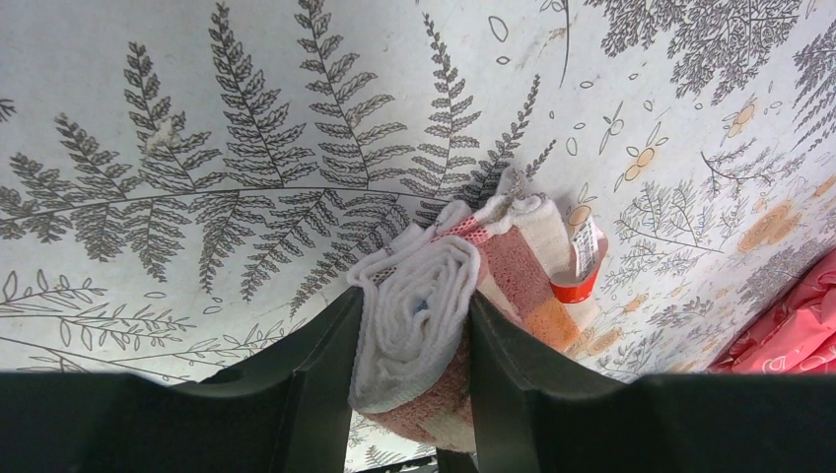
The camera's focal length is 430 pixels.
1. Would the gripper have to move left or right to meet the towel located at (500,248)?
right
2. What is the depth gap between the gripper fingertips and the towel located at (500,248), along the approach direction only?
Approx. 0.014 m.
